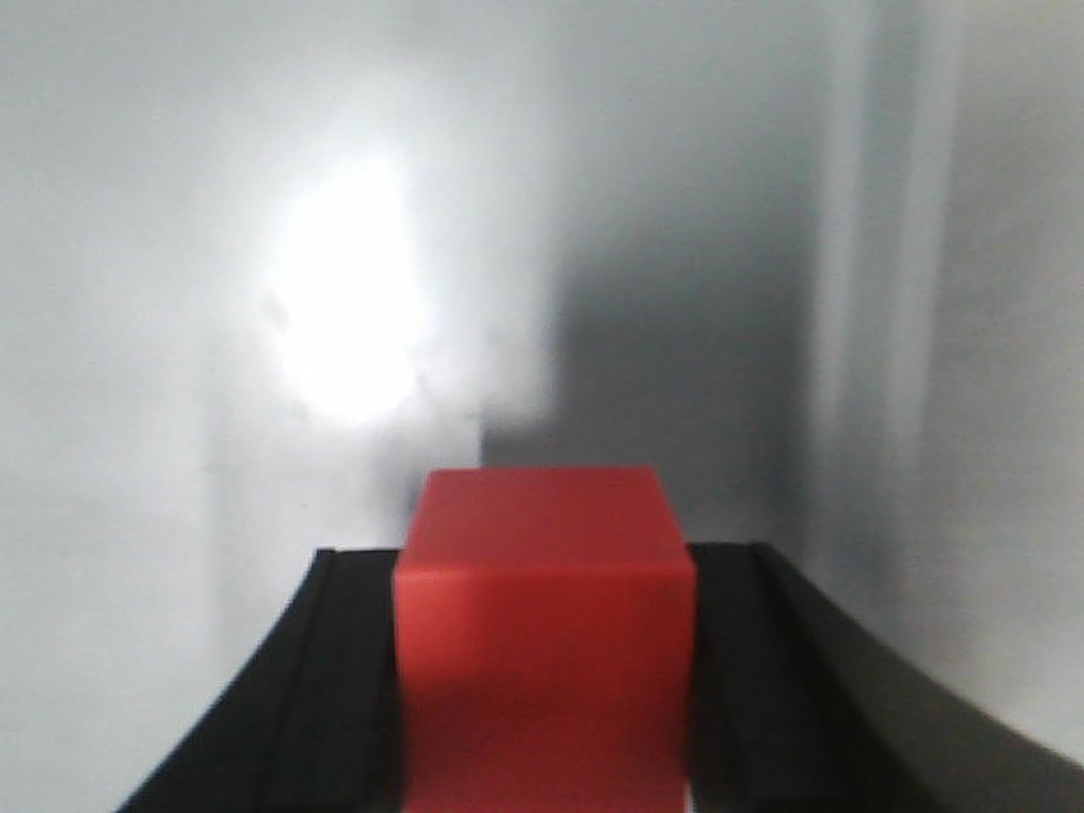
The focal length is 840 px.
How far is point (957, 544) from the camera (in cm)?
16.1
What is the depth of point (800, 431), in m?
0.157
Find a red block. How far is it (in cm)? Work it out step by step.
Location: (547, 580)
Edges: (397, 640), (691, 640)
Apparent span = 691 - 397 = 294 px
Actual span ~ 3.3 cm
Depth = focal length * actual span / apparent span = 840 * 3.3 / 294 = 9.4 cm
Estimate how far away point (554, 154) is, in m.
0.148
